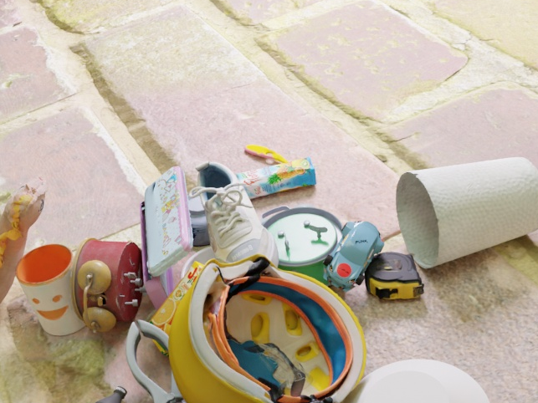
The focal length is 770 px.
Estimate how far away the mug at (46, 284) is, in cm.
107.6
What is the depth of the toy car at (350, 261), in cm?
100.8
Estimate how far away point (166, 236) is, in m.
1.06
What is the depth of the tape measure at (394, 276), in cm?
102.7
